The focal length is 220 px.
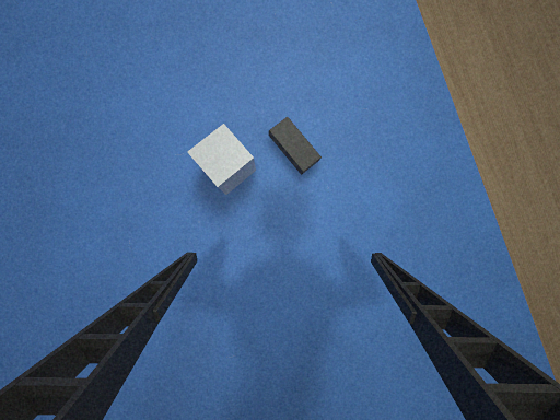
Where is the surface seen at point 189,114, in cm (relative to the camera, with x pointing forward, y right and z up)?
(20.2, -8.4, 8.9)

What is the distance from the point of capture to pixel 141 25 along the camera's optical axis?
0.207 meters

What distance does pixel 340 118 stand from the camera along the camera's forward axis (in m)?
0.211

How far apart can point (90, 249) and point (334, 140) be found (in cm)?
23.8

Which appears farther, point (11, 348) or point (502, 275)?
point (502, 275)

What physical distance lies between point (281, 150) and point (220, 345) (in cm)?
17.9

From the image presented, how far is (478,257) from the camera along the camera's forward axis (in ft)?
0.673

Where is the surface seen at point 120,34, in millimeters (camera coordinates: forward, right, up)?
(205, -151, 167)

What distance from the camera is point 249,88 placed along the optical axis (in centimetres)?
20.8

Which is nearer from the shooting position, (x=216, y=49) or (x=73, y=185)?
(x=73, y=185)

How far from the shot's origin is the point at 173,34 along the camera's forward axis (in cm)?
20.8

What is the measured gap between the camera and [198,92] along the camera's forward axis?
8.04 inches

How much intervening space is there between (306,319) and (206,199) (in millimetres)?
139

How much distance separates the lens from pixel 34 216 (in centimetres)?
18.5

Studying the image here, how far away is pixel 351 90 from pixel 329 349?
243 mm

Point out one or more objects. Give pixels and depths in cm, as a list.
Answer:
- block (294, 146): 19.3 cm
- cube (223, 159): 16.4 cm

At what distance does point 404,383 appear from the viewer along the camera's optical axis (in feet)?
0.622
